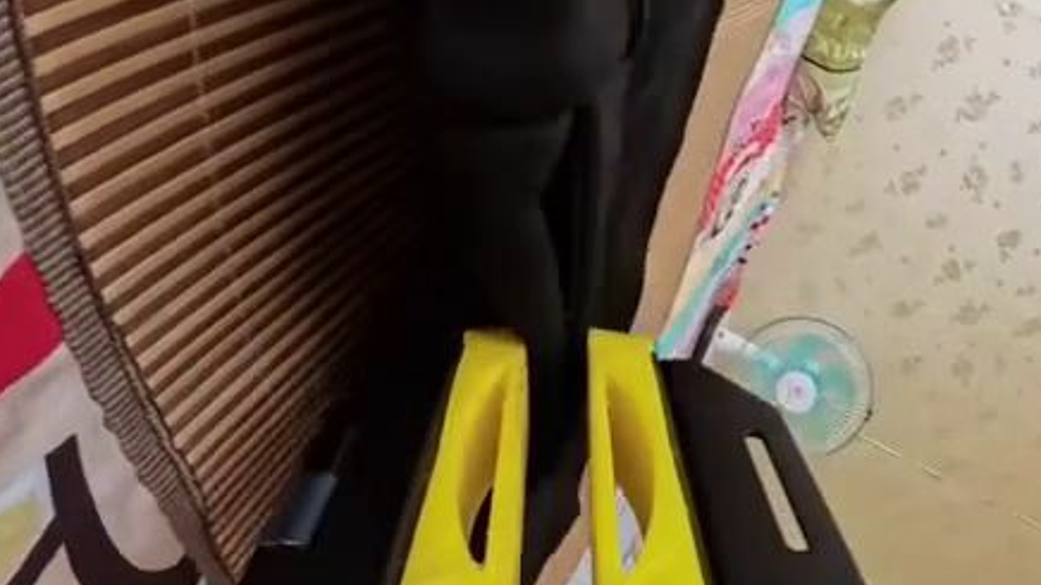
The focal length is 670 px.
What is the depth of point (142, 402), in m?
0.173
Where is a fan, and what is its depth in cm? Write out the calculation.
Position in the image: (801, 368)
Endpoints: (758, 332), (863, 423)
Size in the image = √((863 - 758)² + (423 - 332)²) = 139 px
Real size ≈ 36.7 cm
Depth = focal length · real size / size in the image = 670 · 36.7 / 139 = 176.9 cm
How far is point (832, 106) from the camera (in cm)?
133.8
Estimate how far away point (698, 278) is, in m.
1.272
